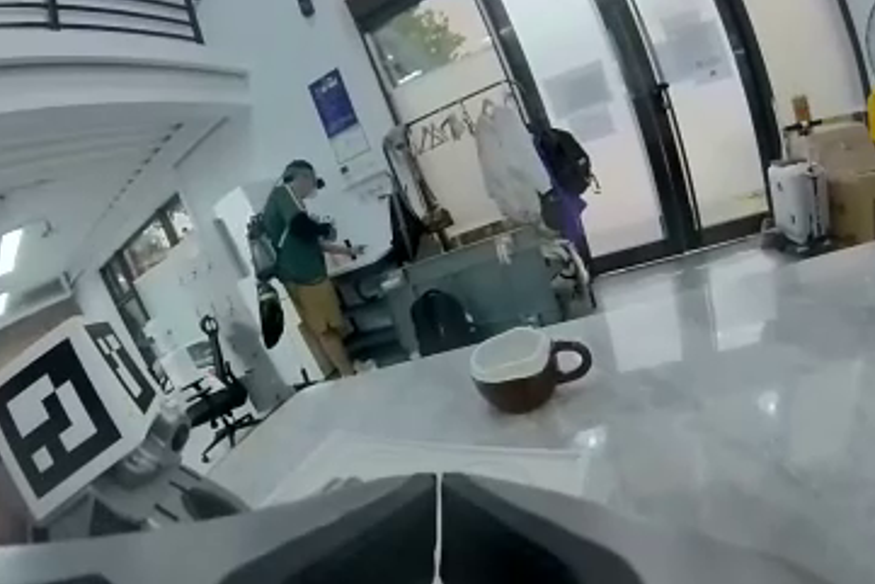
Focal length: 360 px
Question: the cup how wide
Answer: 12 cm

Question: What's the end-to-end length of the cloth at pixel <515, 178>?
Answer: 77 cm

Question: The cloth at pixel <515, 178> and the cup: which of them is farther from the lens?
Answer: the cloth

